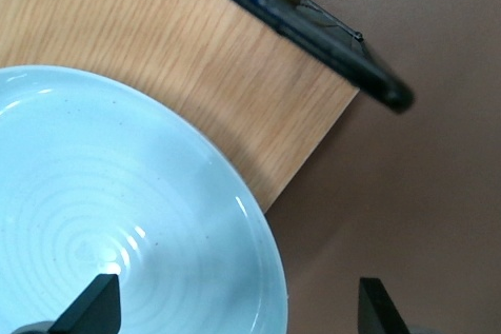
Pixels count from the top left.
Seen from the gripper's frame, the fingertips reach the pale blue plate at (x=89, y=220) by moving 0.071 m left, 0.019 m up and 0.024 m forward.
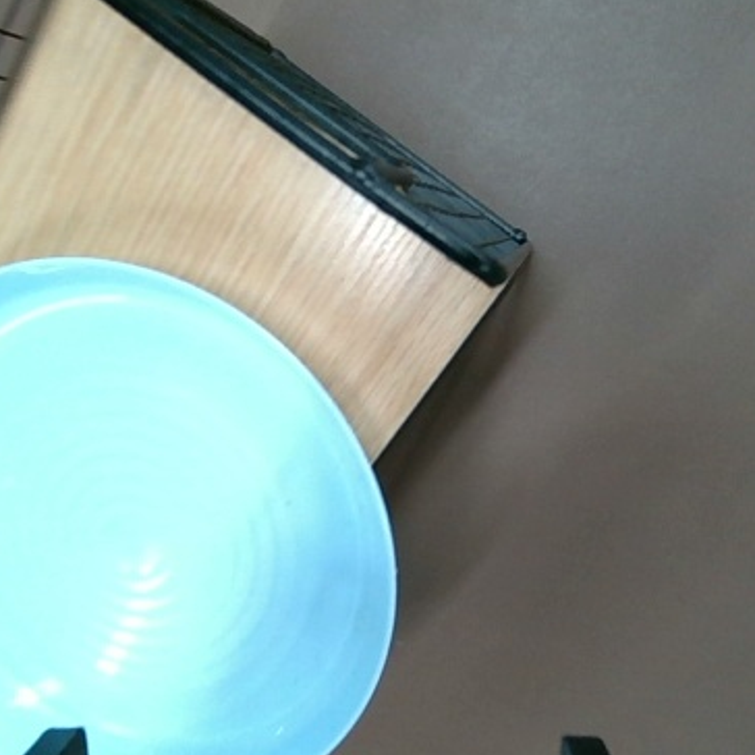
Seen from the gripper's frame, the fingertips reach the pale blue plate at (x=108, y=532) by moving 0.080 m left, 0.023 m up and 0.108 m forward.
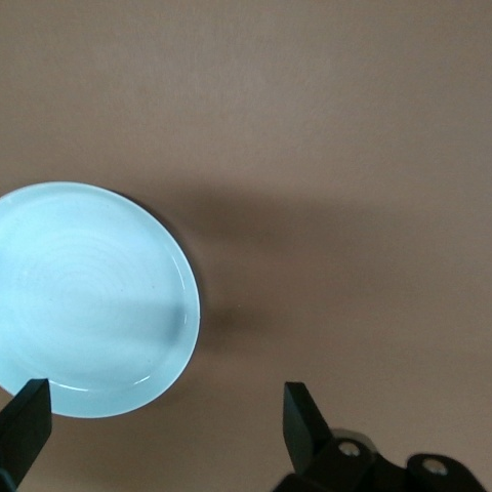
Seen from the gripper's frame, the fingertips reach the plate at (x=75, y=299) by moving 0.082 m left, 0.003 m up and 0.143 m forward.
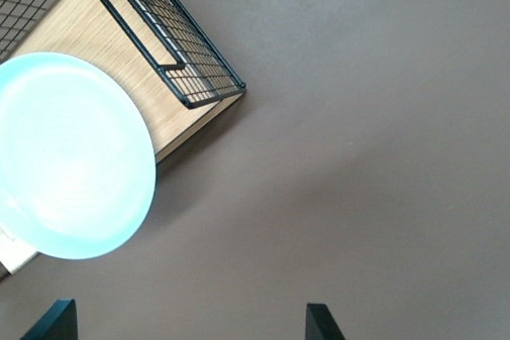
Seen from the gripper's frame, the fingertips reach the plate at (x=58, y=155) by moving 0.138 m left, 0.049 m up and 0.206 m forward.
